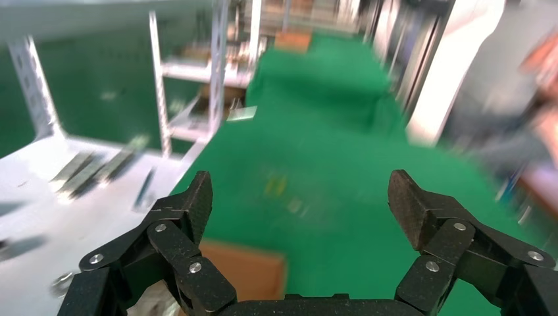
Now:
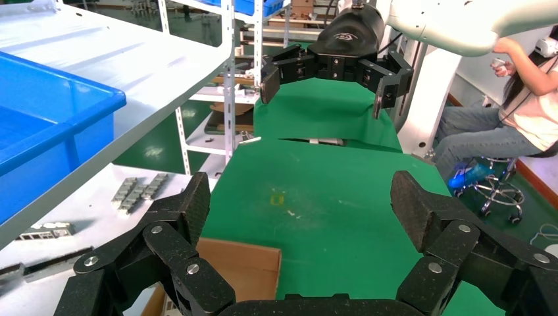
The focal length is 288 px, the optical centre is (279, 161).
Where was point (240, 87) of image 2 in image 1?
[232, 66]
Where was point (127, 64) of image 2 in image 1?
out of view
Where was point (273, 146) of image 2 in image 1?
[269, 126]
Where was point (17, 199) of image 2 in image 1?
out of view
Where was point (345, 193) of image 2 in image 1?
[363, 186]
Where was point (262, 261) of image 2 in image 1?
[251, 280]
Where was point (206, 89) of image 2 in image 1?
[193, 65]
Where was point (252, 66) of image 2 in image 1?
[246, 49]
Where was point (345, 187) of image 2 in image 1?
[362, 178]
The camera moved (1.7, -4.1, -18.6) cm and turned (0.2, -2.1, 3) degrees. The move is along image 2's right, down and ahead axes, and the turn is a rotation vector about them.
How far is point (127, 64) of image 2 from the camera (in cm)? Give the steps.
Match in image 1: out of view, so can't triangulate
Depth ~ 58.1 cm
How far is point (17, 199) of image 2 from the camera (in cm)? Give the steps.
Match in image 1: out of view, so can't triangulate
Depth ~ 24.0 cm
